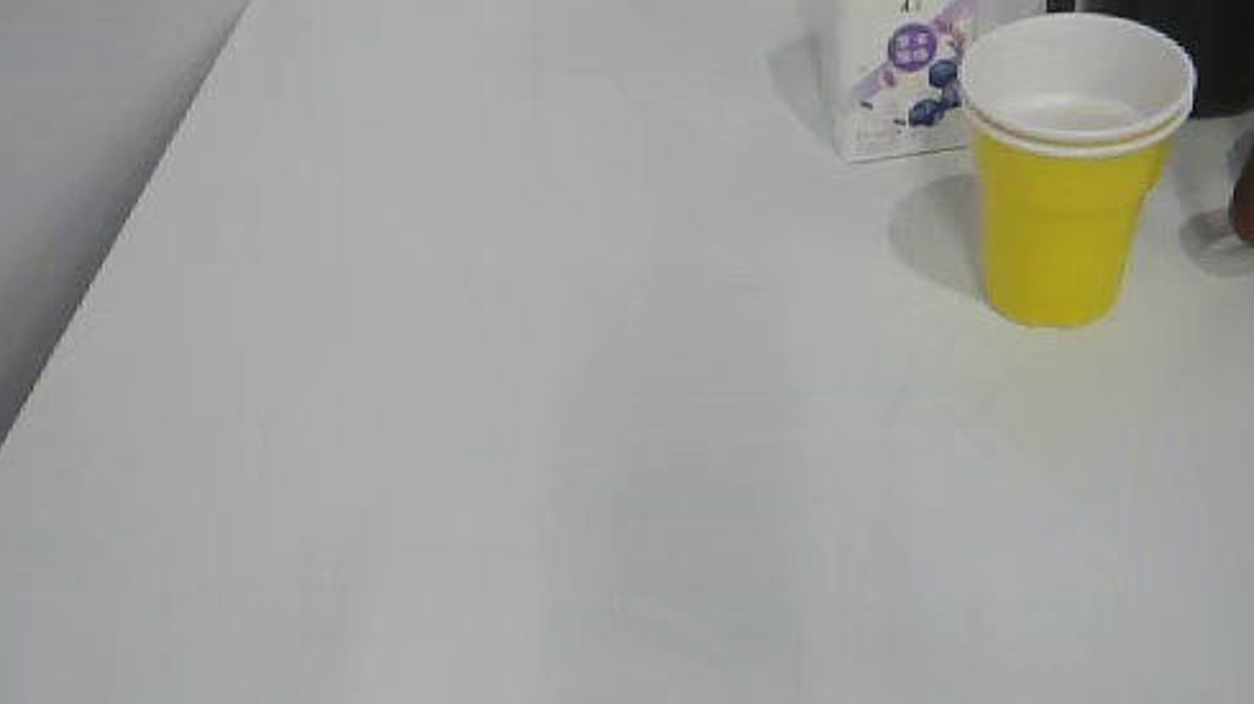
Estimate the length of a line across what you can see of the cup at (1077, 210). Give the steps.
Physical size ≈ 9.9 cm
Opposite edges: (1077, 16), (1077, 323)
Size in pixels = 323 - 16 = 307 px
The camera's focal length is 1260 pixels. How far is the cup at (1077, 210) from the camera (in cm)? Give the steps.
Distance from the camera = focal length * physical size / size in pixels = 1260 * 9.9 / 307 = 40.6 cm
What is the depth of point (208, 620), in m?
0.37
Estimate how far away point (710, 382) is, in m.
0.42
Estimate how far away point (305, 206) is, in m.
0.51
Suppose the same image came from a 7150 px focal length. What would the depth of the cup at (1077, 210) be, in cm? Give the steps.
Distance from the camera = focal length * physical size / size in pixels = 7150 * 9.9 / 307 = 230.6 cm
